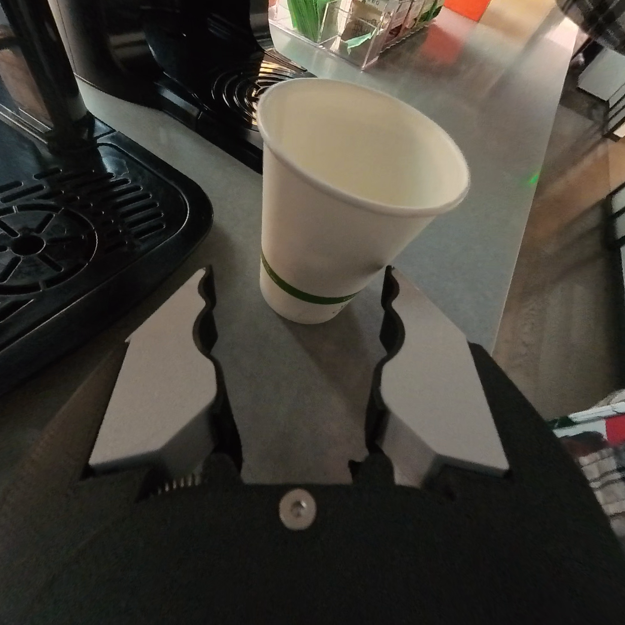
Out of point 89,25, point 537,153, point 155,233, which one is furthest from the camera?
point 537,153

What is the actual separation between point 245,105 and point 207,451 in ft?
1.007

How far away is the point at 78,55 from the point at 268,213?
279mm

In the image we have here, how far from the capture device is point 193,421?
0.067 meters

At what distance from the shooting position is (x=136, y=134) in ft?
0.794

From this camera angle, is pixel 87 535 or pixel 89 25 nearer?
pixel 87 535

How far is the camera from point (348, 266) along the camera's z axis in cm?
12.3

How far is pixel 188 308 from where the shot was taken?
0.101 m

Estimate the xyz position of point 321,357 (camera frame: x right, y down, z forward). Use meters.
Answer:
(0.005, 0.027, 0.187)

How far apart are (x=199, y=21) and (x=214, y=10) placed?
21 mm

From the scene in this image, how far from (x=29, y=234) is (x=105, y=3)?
0.660 ft

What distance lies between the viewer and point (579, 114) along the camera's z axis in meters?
4.355

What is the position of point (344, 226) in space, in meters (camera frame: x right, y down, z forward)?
(0.011, -0.029, 0.102)

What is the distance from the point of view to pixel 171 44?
295mm

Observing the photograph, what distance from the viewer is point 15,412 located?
0.431 feet

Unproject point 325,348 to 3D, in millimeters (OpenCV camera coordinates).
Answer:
(7, 22, 191)

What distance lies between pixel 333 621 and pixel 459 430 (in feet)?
0.138

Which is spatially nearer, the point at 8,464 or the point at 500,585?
the point at 500,585

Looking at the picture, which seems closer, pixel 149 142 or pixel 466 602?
pixel 466 602

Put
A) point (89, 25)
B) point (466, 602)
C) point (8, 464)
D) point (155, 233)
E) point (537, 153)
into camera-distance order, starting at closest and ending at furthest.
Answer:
1. point (466, 602)
2. point (8, 464)
3. point (155, 233)
4. point (89, 25)
5. point (537, 153)

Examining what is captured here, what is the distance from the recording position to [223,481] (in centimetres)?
5.6

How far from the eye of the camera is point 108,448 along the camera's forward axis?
0.201 ft

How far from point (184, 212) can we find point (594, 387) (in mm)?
2323
